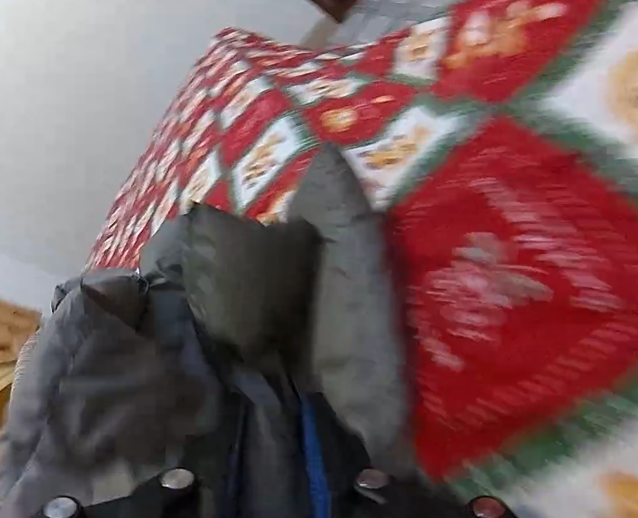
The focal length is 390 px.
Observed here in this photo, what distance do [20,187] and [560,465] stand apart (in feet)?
8.95

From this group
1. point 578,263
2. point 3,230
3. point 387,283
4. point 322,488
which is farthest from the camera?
point 3,230

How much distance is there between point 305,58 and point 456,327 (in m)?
0.58

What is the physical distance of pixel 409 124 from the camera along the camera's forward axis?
24.7 centimetres

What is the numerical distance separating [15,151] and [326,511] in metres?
2.61

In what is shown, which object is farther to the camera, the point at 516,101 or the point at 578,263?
the point at 516,101

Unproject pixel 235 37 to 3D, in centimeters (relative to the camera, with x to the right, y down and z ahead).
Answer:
(-19.6, -59.2, 88.4)

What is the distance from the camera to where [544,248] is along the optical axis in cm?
10.1

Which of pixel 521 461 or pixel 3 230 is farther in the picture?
pixel 3 230

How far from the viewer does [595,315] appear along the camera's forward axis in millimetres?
81

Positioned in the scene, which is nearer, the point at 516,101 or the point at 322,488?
the point at 322,488

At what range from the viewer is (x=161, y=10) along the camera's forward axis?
1.65m

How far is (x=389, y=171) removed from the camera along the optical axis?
22.4 centimetres

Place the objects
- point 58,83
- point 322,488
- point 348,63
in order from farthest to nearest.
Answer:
point 58,83
point 348,63
point 322,488

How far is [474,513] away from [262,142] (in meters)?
0.35

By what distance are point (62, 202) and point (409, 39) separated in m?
2.46

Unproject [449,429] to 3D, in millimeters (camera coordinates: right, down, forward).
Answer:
(38, 47, 98)

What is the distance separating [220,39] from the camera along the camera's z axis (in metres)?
0.96

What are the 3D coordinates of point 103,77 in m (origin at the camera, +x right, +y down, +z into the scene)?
(-1.155, -1.068, 1.753)

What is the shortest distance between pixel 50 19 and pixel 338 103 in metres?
2.17

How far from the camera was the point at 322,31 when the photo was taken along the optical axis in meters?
1.99

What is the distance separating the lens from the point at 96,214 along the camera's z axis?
221.4 centimetres

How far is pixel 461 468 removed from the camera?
0.09 meters
